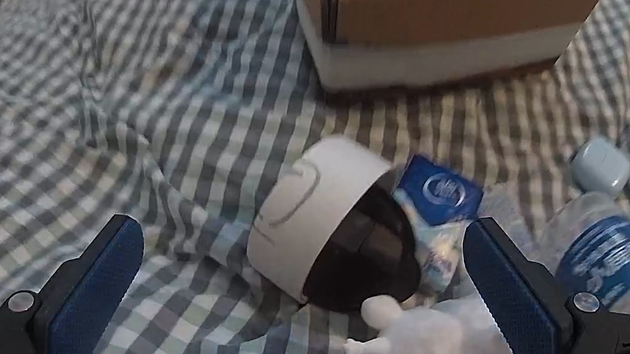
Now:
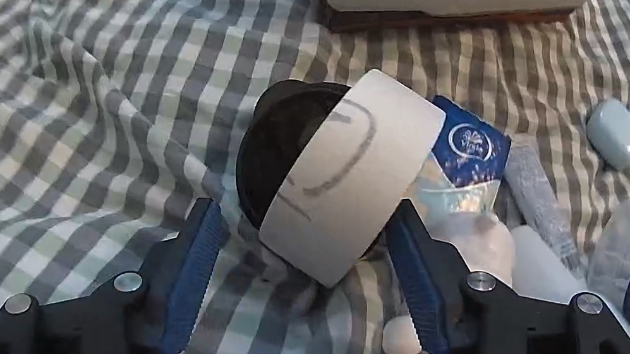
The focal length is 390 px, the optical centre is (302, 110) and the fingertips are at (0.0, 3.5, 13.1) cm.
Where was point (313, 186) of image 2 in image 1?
[274, 220]
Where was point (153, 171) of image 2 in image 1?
[171, 221]
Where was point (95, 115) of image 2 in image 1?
[134, 181]
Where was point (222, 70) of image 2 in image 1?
[236, 141]
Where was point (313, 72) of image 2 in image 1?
[309, 141]
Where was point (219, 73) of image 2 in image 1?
[233, 143]
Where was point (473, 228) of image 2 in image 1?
[443, 259]
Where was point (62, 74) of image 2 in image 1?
[113, 147]
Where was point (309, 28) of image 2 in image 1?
[307, 105]
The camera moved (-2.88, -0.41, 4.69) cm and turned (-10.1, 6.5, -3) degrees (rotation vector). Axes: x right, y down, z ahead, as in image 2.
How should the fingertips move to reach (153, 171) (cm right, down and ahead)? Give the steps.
Match in image 1: (171, 221)
Lens distortion: too large to triangulate
Estimated depth ≈ 14.9 cm
Right of the camera ≈ -6.0 cm
Down from the camera ≈ 2.5 cm
Offset = (right, down, depth) - fingertips = (-6.0, 2.5, 14.9) - (0.0, 3.5, 13.1) = (-6.0, -1.0, 1.8) cm
If I closed now, would that point be between the fingertips? no
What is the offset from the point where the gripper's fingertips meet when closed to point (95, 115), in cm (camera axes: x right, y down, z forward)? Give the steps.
Match in image 1: (134, 181)
Lens distortion: too large to triangulate
Estimated depth ≈ 16.7 cm
Right of the camera ≈ -9.8 cm
Down from the camera ≈ 0.3 cm
Offset = (right, down, depth) - fingertips = (-9.8, 0.3, 16.7) - (0.0, 3.5, 13.1) = (-9.8, -3.2, 3.6) cm
If I closed now, would that point be between the fingertips? no
